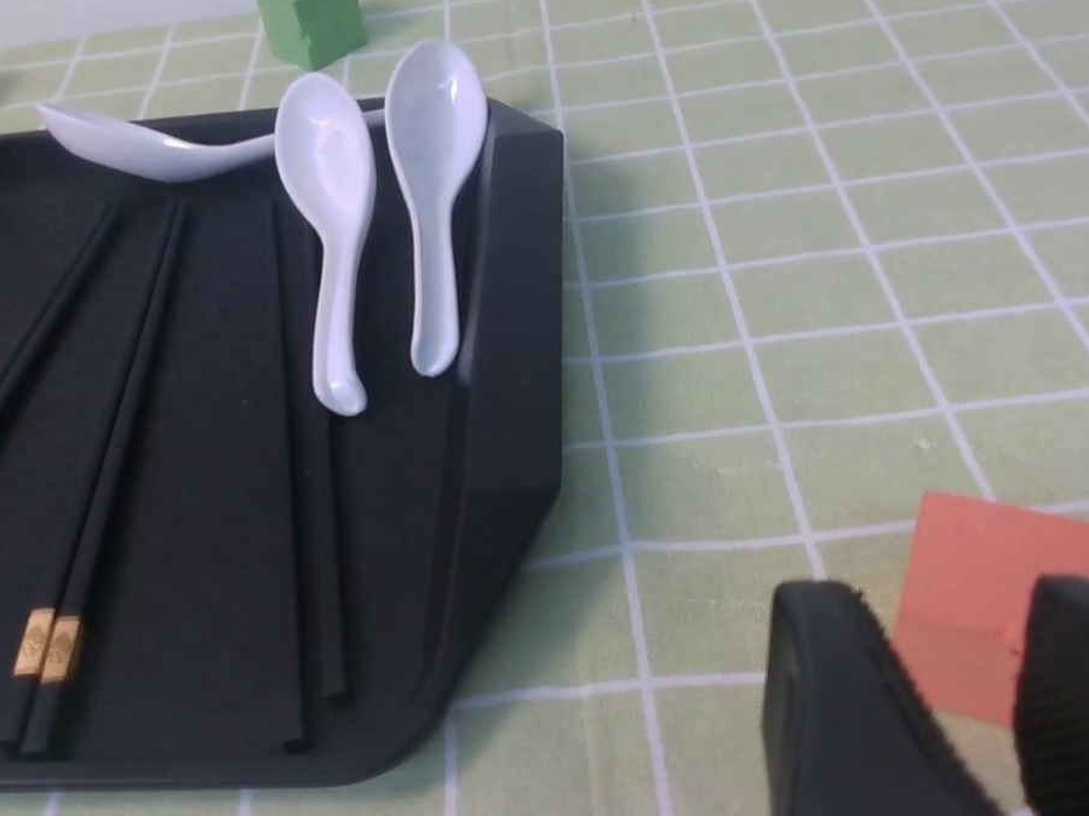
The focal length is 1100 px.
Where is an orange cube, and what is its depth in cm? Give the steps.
Position in the image: (991, 545)
Edge pixels: (971, 716), (1014, 507)
Size in pixels = √((1014 − 971)² + (716 − 507)²) = 213 px
Real size ≈ 4.9 cm
Depth = focal length × real size ÷ size in pixels = 1100 × 4.9 ÷ 213 = 25.3 cm
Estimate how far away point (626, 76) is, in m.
0.50
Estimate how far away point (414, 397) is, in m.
0.36
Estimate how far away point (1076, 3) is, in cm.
47.7
